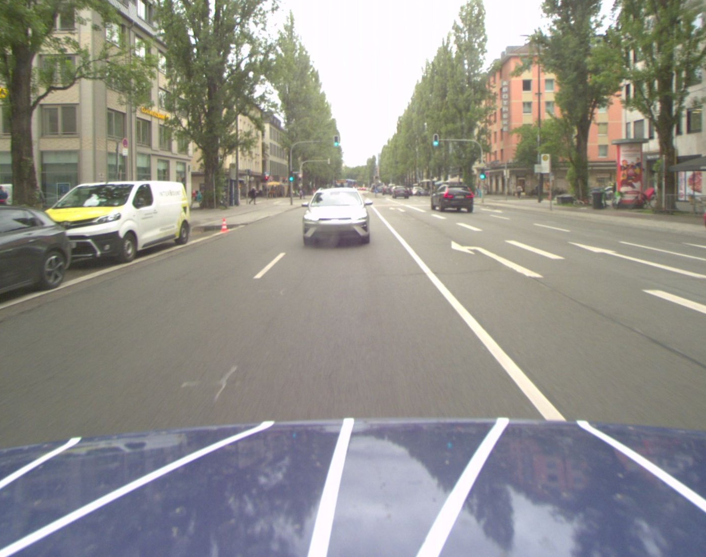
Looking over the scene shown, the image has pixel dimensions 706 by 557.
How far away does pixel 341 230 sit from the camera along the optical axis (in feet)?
37.6

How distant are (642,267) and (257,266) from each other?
773cm

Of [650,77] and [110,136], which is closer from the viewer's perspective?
[650,77]

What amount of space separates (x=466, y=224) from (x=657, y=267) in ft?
30.6

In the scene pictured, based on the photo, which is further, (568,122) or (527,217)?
(568,122)

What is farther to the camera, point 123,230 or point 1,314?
point 123,230

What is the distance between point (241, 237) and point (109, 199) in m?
4.94

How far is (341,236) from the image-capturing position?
11440mm

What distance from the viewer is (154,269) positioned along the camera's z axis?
389 inches

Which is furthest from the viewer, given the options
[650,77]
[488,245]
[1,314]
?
[650,77]

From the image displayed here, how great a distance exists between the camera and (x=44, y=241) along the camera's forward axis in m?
7.30

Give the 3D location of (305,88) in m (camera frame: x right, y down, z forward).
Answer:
(-7.52, -29.36, 66.81)

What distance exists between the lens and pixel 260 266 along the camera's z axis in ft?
32.5

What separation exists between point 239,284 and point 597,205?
25.8 metres

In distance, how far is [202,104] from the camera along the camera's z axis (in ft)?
91.0

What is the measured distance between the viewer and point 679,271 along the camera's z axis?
873 centimetres

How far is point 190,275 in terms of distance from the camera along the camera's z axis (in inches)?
358

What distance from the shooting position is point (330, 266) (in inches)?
382

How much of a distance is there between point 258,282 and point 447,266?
146 inches

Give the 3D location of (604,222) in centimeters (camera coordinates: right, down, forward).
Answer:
(1044, -237, 1897)

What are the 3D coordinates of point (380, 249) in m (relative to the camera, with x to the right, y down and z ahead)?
(0.67, -0.76, 11.69)

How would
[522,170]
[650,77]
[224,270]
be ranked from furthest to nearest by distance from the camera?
[522,170] → [650,77] → [224,270]

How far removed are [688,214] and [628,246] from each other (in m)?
13.8
